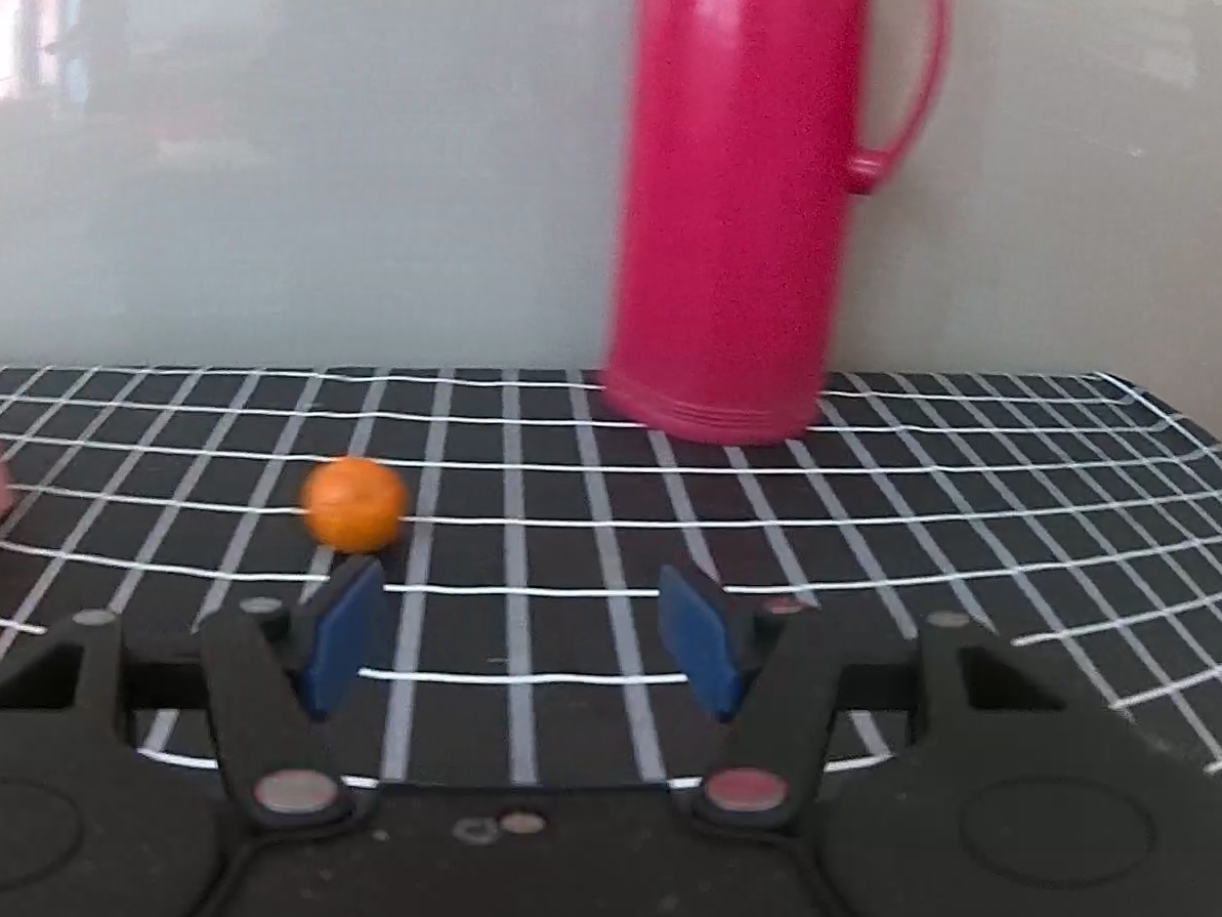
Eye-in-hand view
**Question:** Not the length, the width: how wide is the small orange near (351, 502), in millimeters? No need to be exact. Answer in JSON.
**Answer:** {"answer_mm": 41}

